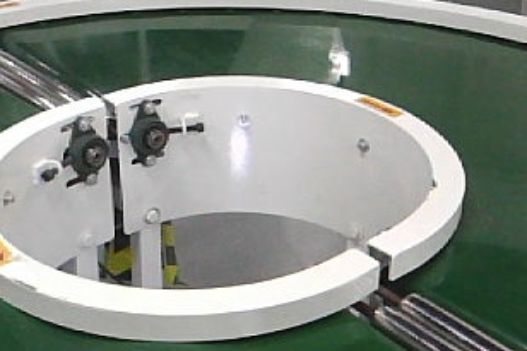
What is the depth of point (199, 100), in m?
1.315
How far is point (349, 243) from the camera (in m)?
1.327
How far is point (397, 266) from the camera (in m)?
0.886
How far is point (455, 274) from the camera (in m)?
0.920
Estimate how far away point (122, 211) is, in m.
1.334
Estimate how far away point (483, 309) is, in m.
0.876
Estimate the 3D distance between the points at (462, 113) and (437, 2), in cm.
47.1
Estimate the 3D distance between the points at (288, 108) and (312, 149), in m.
0.076
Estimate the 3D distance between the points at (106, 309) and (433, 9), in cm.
112.4
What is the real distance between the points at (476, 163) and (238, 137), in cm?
37.8
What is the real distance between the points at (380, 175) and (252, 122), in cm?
22.7
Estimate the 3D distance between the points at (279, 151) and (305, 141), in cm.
4.8
